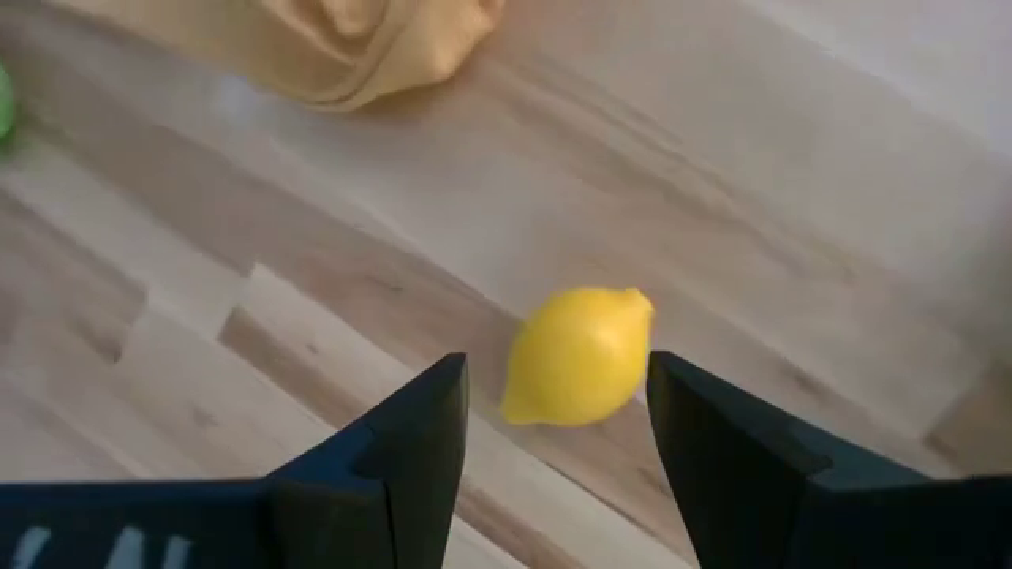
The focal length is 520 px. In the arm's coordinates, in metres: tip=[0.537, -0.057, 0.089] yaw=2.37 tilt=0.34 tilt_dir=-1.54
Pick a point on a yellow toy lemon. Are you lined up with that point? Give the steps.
Yellow toy lemon: at (581, 346)
Where the gripper would land: (595, 328)
Gap right in the picture ~ -0.004 m
Gap up in the picture ~ -0.006 m
Picture right, in the arm's axes = (cos(yaw), sin(yaw)) = (cos(2.37), sin(2.37)) = (-0.717, 0.697)
Picture up, in the arm's axes = (-sin(yaw), cos(yaw)) = (-0.697, -0.717)
Move = gap right * picture right + gap up * picture up = -0.004 * (-0.717, 0.697) + (-0.006) * (-0.697, -0.717) = (0.007, 0.002) m
Target = tip + move = (0.537, -0.057) + (0.007, 0.002) = (0.544, -0.055) m
Length of the move = sqrt(0.007**2 + 0.002**2) = 0.007 m
Lined up (within 0.02 m)? 0.007 < 0.02, so yes
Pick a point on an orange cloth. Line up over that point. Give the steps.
Orange cloth: at (339, 52)
Where the gripper would land: (595, 328)
Gap right in the picture ~ -0.088 m
Gap up in the picture ~ 0.090 m
Picture right, in the arm's axes = (cos(yaw), sin(yaw)) = (cos(2.37), sin(2.37)) = (-0.717, 0.697)
Picture up, in the arm's axes = (-sin(yaw), cos(yaw)) = (-0.697, -0.717)
Move = gap right * picture right + gap up * picture up = -0.088 * (-0.717, 0.697) + 0.090 * (-0.697, -0.717) = (0.000, -0.126) m
Target = tip + move = (0.537, -0.057) + (0.000, -0.126) = (0.537, -0.183) m
Length of the move = sqrt(0.000**2 + (-0.126)**2) = 0.126 m
Lined up to begin with (within 0.02 m)? 0.126 >= 0.02, so no
